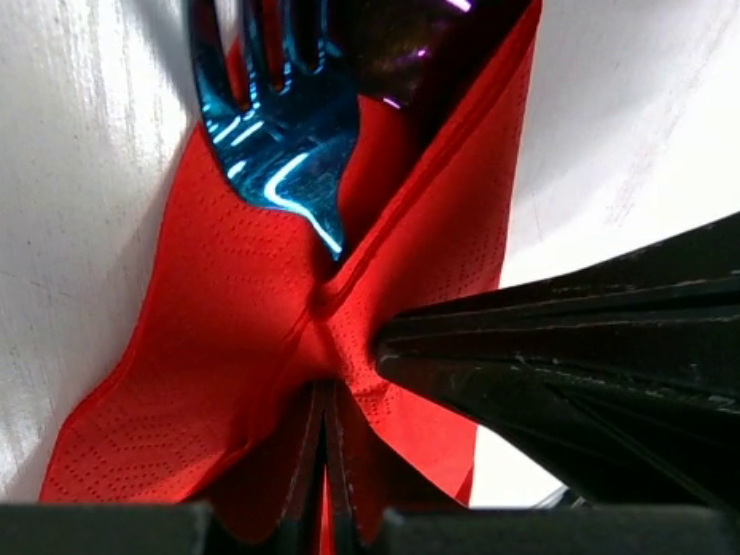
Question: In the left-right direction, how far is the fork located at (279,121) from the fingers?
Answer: 0.3 cm to the left.

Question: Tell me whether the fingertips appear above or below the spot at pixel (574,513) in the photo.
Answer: Above.

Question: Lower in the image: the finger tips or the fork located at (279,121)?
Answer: The finger tips.

